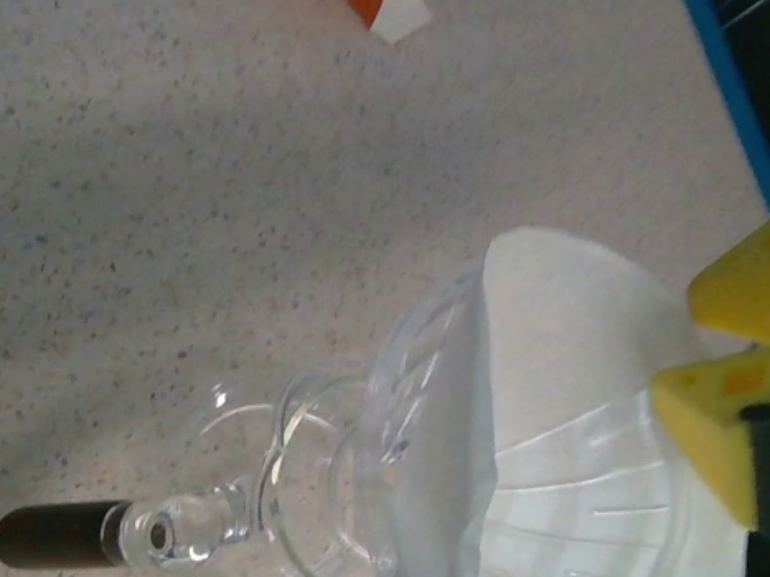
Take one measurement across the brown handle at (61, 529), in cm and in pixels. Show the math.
True span ≈ 1.9 cm
Opposite edges: (61, 505), (61, 567)
Span in pixels = 567 − 505 = 62 px
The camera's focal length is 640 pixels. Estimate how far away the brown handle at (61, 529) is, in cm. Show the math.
Distance from the camera = focal length × true span / span in pixels = 640 × 1.9 / 62 = 19.6 cm
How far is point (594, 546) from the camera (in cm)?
15.9
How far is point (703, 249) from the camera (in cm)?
52.5
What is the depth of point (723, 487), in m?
0.145
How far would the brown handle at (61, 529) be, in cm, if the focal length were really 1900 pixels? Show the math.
Distance from the camera = focal length × true span / span in pixels = 1900 × 1.9 / 62 = 58.2 cm
